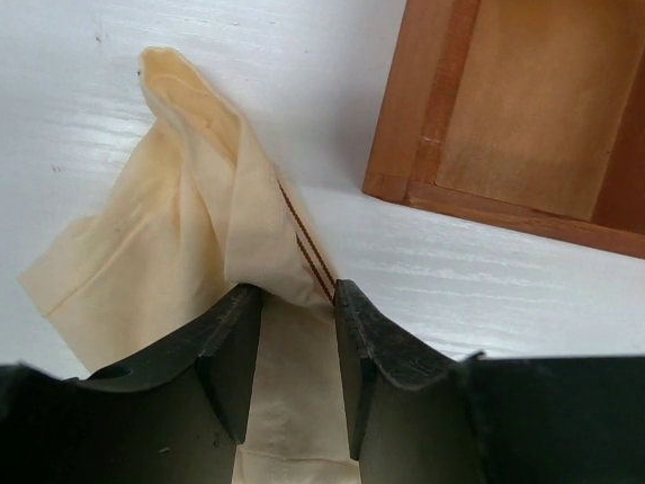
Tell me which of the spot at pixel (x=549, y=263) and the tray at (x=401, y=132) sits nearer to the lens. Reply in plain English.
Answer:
Comparing how far the spot at pixel (x=549, y=263) and the tray at (x=401, y=132) are from the camera, the nearer is the tray at (x=401, y=132).
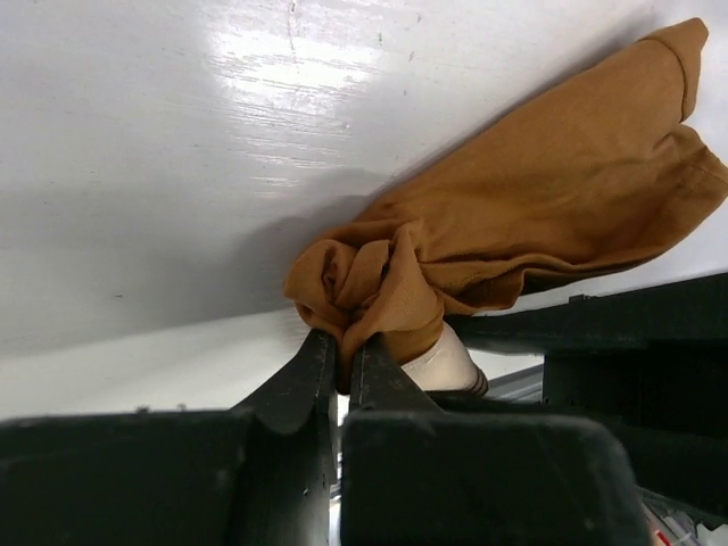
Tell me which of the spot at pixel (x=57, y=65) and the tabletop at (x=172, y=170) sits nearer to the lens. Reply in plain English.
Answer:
Comparing how far the spot at pixel (x=57, y=65) and the tabletop at (x=172, y=170) are from the camera, the nearer is the spot at pixel (x=57, y=65).
